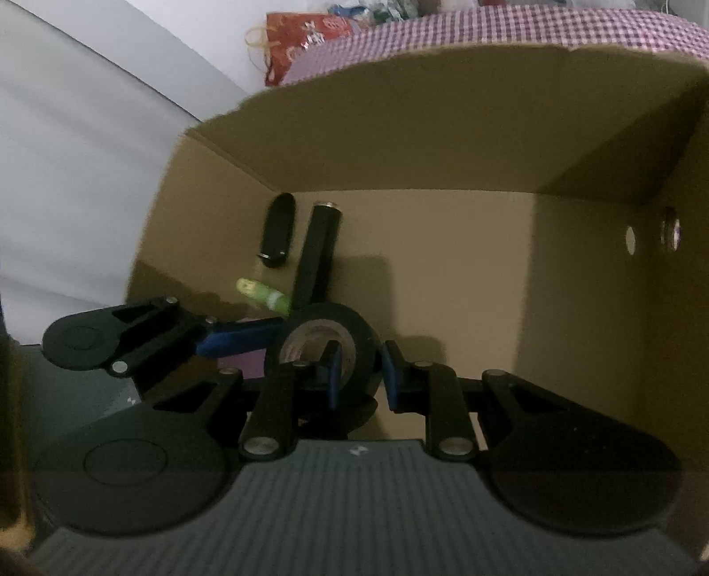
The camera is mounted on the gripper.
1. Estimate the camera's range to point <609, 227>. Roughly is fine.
In this image, the depth of point <609, 227> is roughly 17 centimetres.
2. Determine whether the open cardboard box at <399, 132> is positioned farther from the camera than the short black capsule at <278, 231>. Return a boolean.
False
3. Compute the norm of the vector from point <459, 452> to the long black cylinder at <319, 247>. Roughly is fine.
Point <459, 452> and the long black cylinder at <319, 247> are 22 centimetres apart.
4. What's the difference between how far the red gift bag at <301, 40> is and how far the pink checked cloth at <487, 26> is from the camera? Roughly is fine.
The depth offset of the red gift bag at <301, 40> relative to the pink checked cloth at <487, 26> is 50 centimetres.
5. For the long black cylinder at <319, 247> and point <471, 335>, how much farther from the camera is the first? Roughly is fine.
The camera's distance to the long black cylinder at <319, 247> is greater than its distance to point <471, 335> by 6 centimetres.
